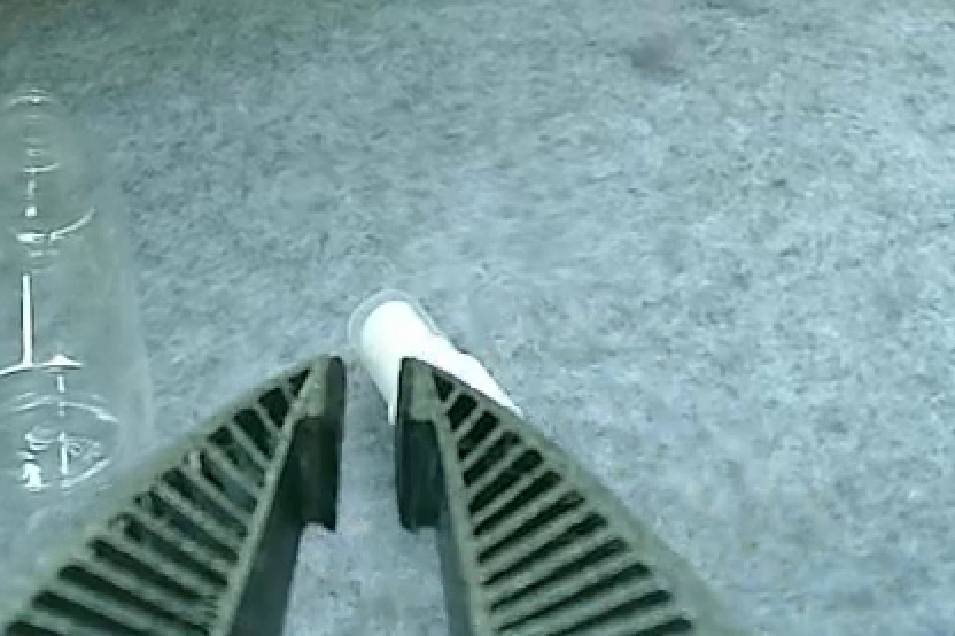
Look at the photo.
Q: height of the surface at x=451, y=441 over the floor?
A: Approximately 8.4 cm.
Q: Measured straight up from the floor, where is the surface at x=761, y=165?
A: Approximately 0.0 cm.
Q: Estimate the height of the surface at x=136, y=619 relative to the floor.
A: Approximately 11.4 cm.
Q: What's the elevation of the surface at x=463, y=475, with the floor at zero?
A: Approximately 8.5 cm.
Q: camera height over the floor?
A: Approximately 19.0 cm.
